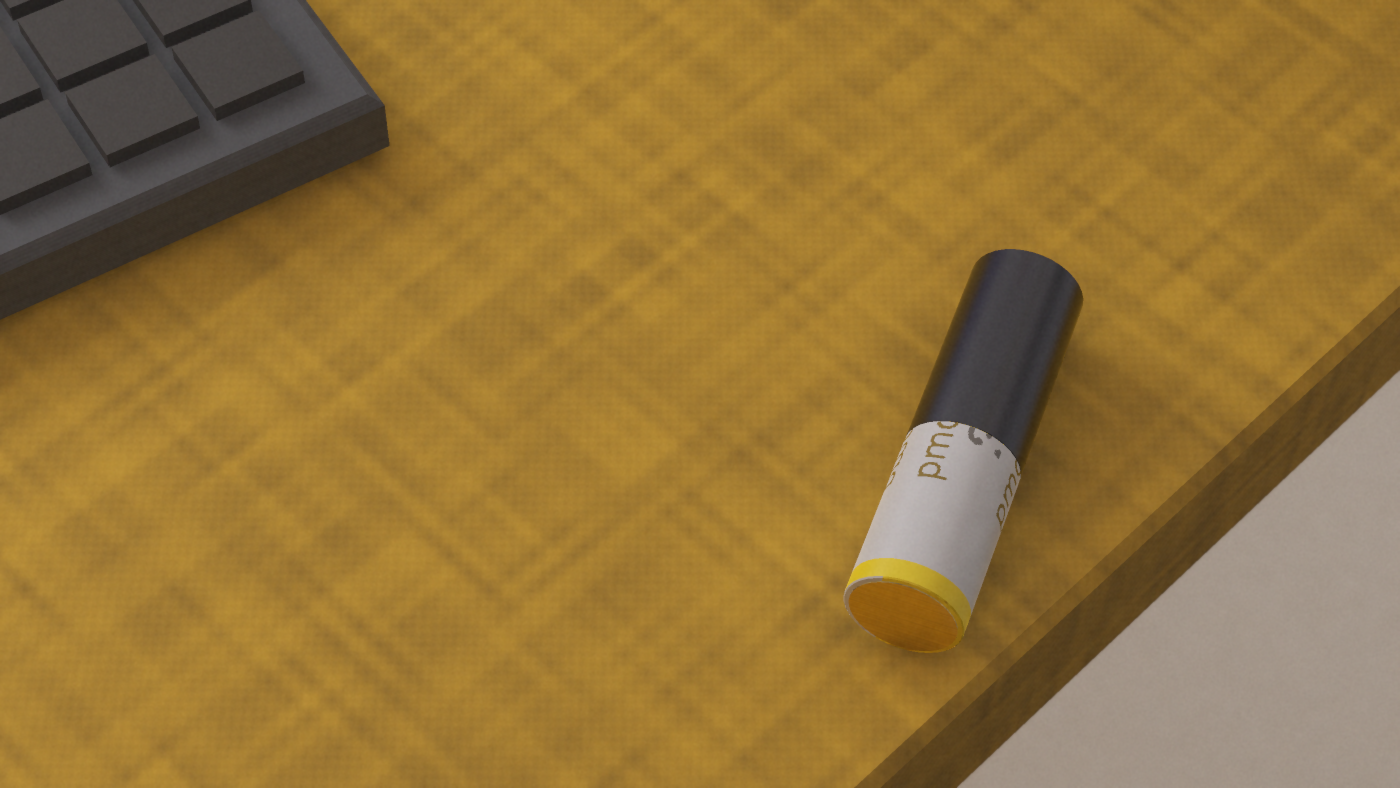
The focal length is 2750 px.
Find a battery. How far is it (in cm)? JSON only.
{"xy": [964, 453], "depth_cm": 40.3}
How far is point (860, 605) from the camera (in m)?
0.399
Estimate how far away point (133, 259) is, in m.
0.444
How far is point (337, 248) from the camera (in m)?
0.449
